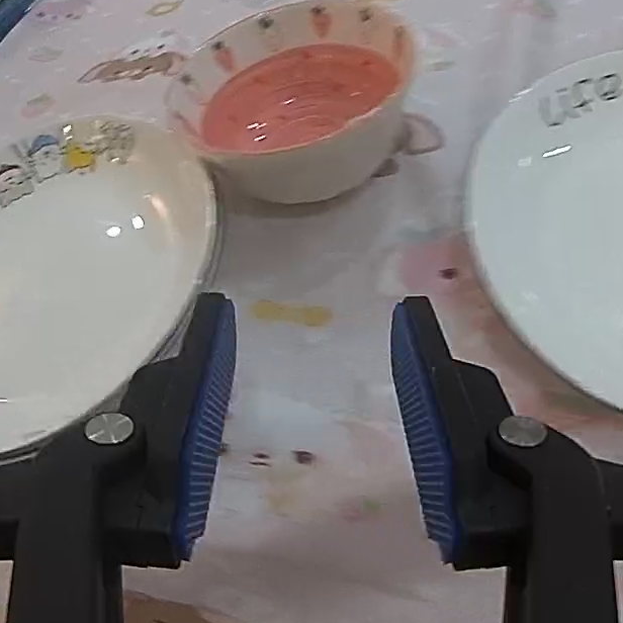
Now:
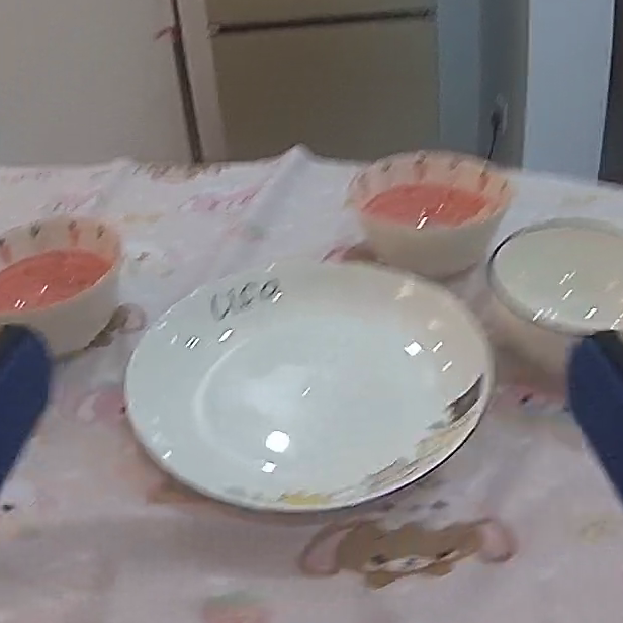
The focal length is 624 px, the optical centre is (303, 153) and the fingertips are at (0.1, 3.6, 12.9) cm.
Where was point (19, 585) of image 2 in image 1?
[346, 583]
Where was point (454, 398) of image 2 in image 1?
out of view
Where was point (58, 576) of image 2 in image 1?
[405, 563]
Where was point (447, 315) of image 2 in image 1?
out of view
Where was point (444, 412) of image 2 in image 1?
out of view
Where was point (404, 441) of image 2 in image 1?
out of view
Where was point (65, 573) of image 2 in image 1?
[415, 557]
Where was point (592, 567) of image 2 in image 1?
out of view
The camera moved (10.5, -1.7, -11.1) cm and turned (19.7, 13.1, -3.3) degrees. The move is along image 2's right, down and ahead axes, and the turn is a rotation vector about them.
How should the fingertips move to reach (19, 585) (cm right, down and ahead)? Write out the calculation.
Same point in image 1: (346, 583)
Lens distortion: too large to triangulate
Estimated depth ≈ 21.3 cm
Right of the camera ≈ -13.0 cm
Down from the camera ≈ 19.9 cm
From the fingertips = (right, down, depth) − fingertips = (-13.0, 19.9, 21.3) − (0.1, 3.6, 12.9) = (-13.1, 16.3, 8.4) cm
If I closed now, would that point be between the fingertips? no
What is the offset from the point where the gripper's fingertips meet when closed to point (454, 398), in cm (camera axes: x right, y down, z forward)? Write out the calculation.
Same point in image 1: out of view, so can't triangulate
Estimated depth ≈ 31.1 cm
Right of the camera ≈ 8.2 cm
Down from the camera ≈ 13.3 cm
From the fingertips = (right, down, depth) − fingertips = (8.2, 13.3, 31.1) − (0.1, 3.6, 12.9) = (8.1, 9.7, 18.2) cm
If I closed now, would that point be between the fingertips? no
